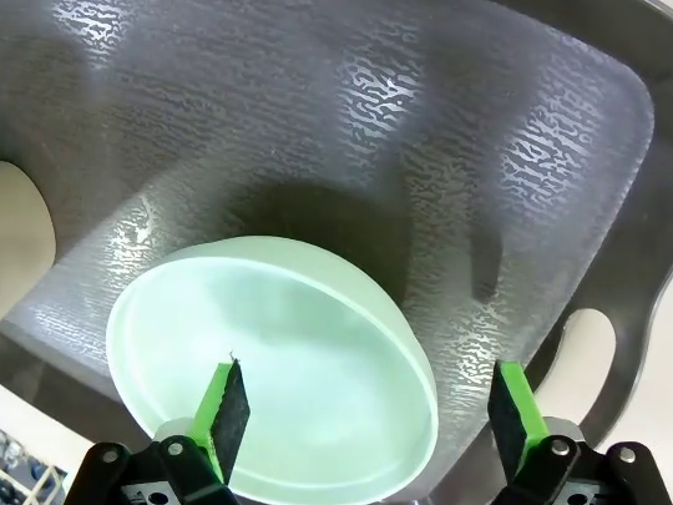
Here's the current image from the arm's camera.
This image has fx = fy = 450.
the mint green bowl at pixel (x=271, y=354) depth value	0.161 m
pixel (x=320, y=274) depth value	0.115 m
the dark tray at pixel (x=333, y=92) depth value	0.141 m
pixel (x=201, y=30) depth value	0.139 m
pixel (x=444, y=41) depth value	0.126 m
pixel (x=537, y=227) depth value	0.147 m
